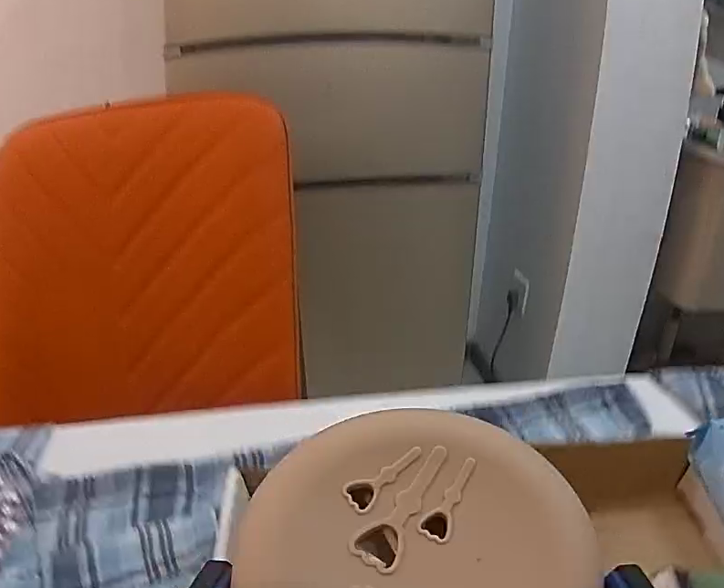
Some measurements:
depth reading for pixel (211, 440):
12 inches
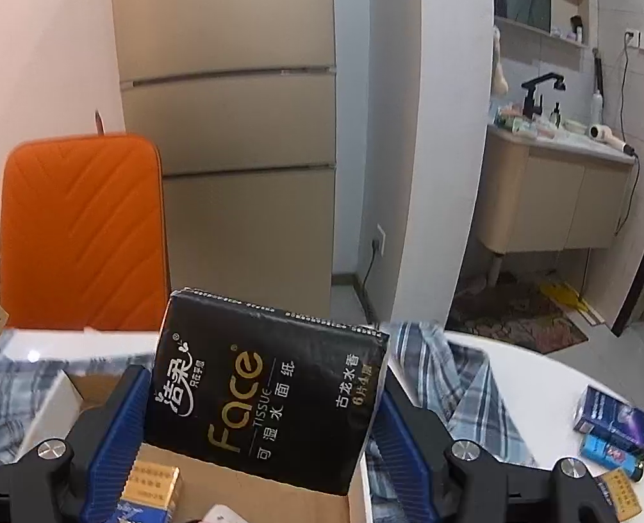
depth reading for pixel (512, 99):
57 inches
